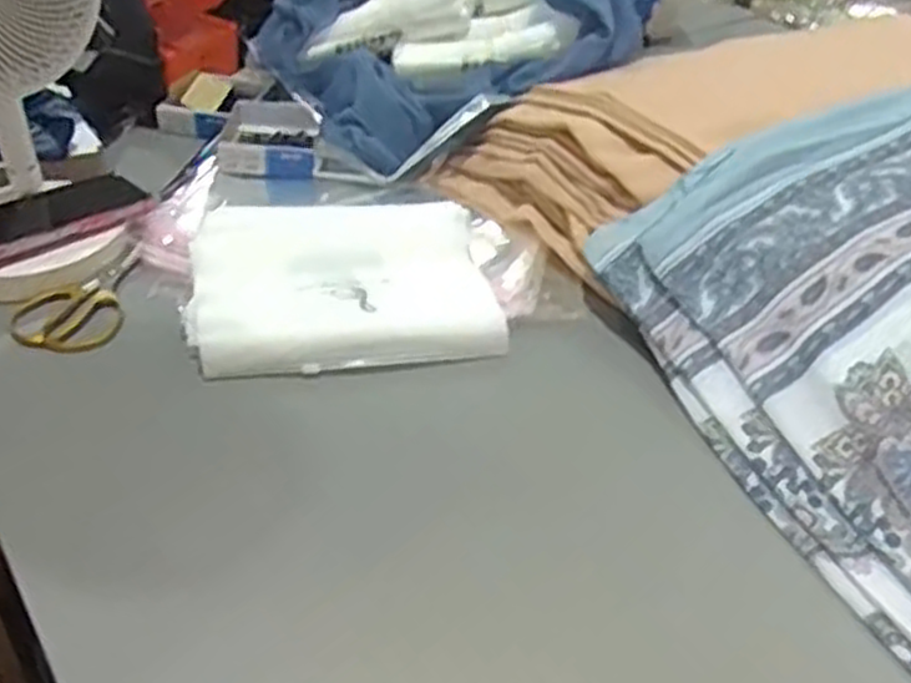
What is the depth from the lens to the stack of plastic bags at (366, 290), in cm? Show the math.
Edges: (183, 327), (505, 312)
Physical span across the line of sight ≈ 27.3 cm
Span in the image = √((505 - 183)² + (327 - 312)²) = 322 px
Focal length ≈ 910 px
Distance = focal length · physical span / span in the image = 910 · 27.3 / 322 = 77.2 cm
